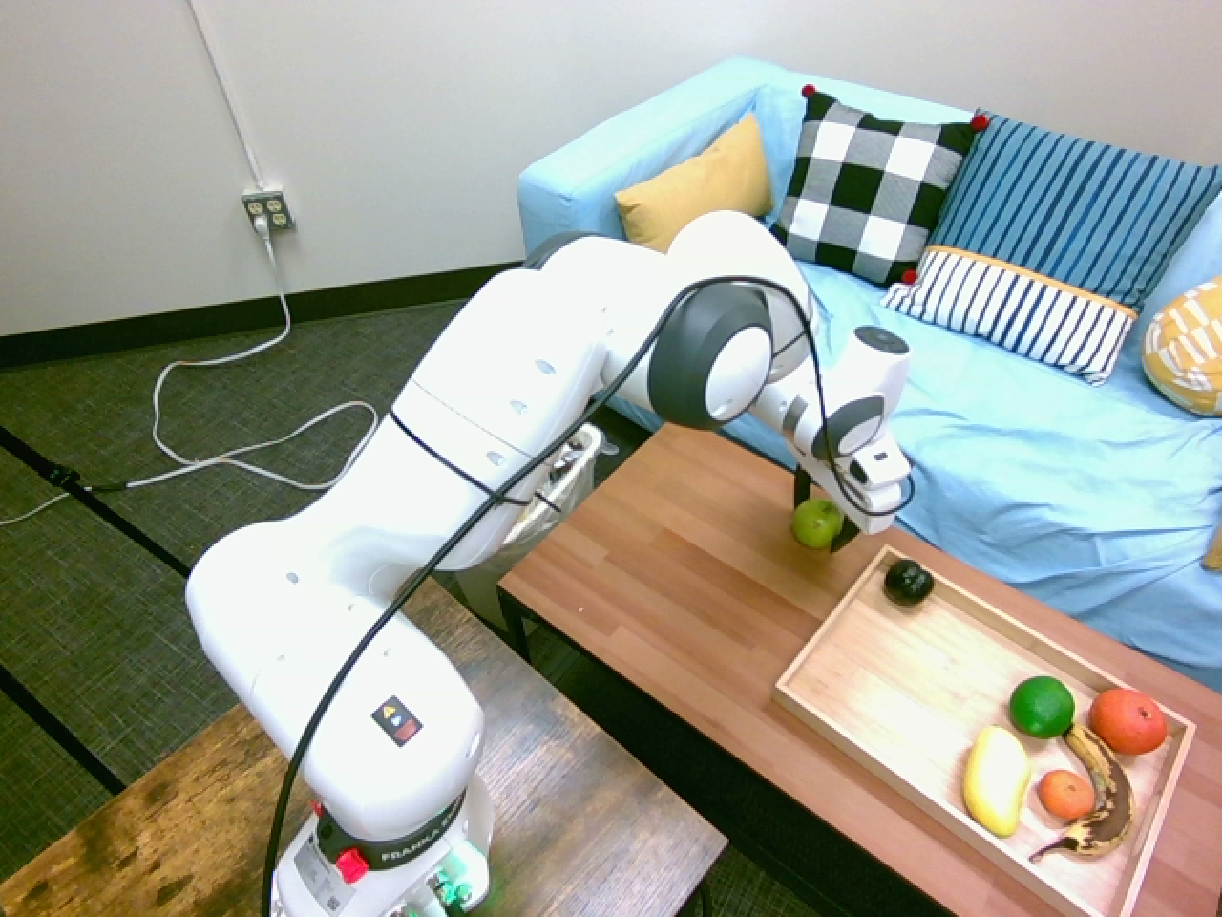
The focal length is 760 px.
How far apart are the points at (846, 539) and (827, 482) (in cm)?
9.1
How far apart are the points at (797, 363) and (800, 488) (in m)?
0.48
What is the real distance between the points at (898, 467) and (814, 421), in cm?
16.9
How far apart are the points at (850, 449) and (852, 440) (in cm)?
1.6
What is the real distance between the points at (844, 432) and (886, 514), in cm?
18.2
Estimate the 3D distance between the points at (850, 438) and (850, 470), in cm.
11.0
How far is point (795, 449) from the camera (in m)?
1.10
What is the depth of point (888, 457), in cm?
95.9
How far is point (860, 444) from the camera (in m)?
0.89
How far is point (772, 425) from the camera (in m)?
0.91
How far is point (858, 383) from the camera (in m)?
0.87
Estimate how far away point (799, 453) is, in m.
1.09
